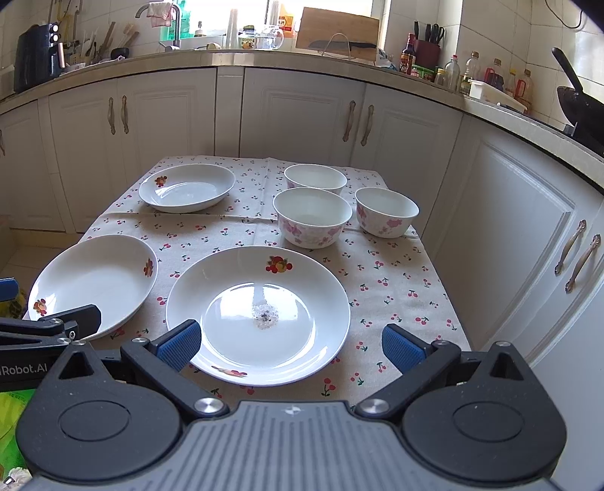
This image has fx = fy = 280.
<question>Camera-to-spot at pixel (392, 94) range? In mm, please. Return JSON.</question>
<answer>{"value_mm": 748}</answer>
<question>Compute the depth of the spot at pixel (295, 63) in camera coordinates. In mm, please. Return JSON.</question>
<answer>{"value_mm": 668}</answer>
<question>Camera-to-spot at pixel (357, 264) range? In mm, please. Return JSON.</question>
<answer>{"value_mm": 382}</answer>
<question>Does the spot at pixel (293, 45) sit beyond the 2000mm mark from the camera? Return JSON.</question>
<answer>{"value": false}</answer>
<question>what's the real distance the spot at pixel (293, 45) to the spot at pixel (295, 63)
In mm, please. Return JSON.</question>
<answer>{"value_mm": 511}</answer>
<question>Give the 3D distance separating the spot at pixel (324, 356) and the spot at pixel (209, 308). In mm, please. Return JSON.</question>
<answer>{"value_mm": 136}</answer>
